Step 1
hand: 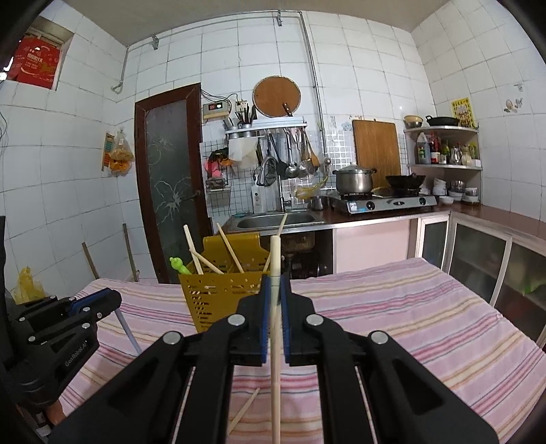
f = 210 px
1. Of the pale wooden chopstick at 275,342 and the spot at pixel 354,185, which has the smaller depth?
pale wooden chopstick at 275,342
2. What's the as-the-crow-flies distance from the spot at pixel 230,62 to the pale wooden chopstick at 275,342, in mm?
1913
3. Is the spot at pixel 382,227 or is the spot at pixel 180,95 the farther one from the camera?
spot at pixel 180,95
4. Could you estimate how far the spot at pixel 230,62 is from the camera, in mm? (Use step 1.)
1344
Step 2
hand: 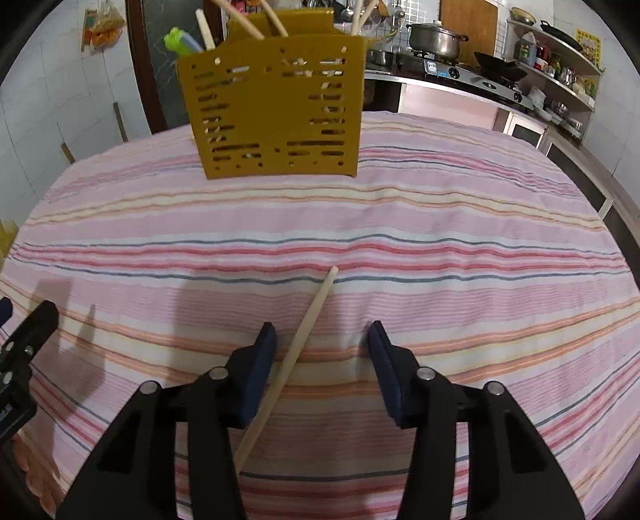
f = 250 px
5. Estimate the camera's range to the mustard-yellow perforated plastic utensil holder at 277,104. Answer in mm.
168
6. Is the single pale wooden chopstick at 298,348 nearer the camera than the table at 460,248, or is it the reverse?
single pale wooden chopstick
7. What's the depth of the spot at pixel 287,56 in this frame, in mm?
134
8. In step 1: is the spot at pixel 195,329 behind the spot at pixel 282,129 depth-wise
no
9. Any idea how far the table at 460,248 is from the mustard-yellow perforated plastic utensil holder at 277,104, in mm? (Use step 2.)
180
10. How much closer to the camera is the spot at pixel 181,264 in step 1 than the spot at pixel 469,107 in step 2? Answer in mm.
499
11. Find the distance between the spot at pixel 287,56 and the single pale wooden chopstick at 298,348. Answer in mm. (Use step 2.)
198
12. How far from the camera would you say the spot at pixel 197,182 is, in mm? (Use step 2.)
217
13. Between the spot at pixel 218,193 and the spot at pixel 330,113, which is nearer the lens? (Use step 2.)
spot at pixel 330,113
